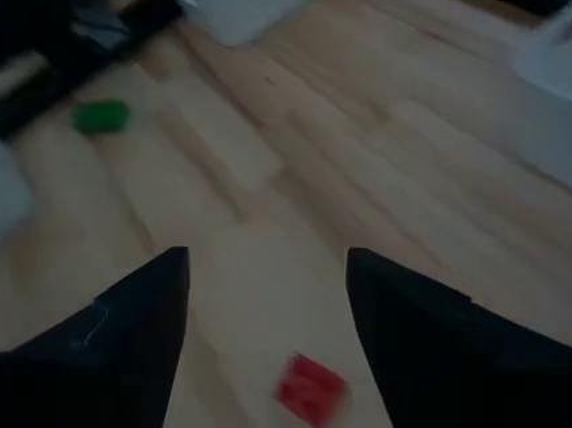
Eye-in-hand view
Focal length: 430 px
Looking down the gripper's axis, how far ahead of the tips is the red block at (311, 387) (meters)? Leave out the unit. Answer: 0.103
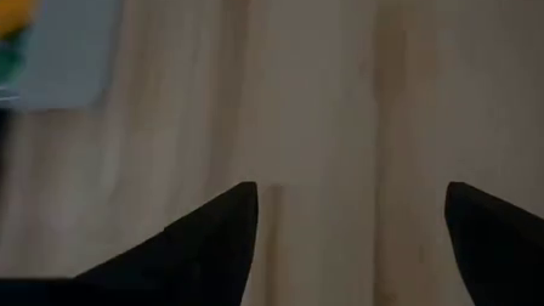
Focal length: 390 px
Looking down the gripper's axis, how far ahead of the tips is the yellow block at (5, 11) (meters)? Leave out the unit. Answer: 0.289
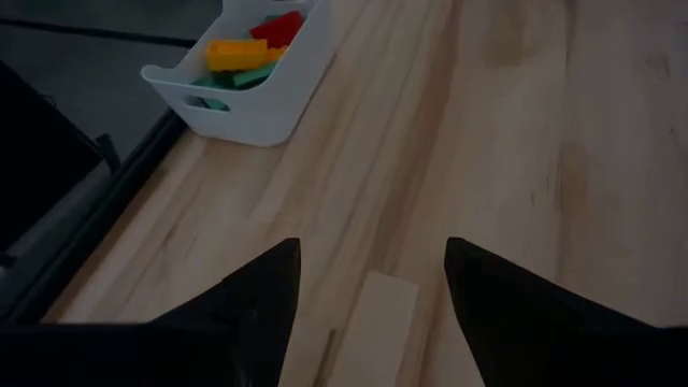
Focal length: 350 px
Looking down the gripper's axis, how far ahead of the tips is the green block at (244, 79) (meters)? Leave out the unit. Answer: 0.301
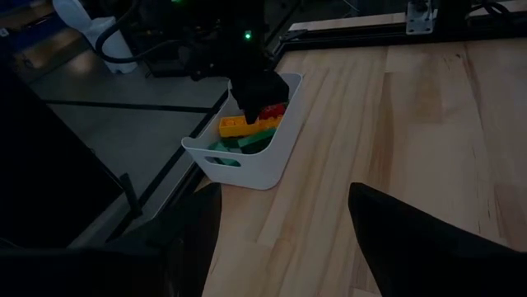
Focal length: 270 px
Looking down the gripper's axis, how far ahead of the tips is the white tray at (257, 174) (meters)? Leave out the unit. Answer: 0.234
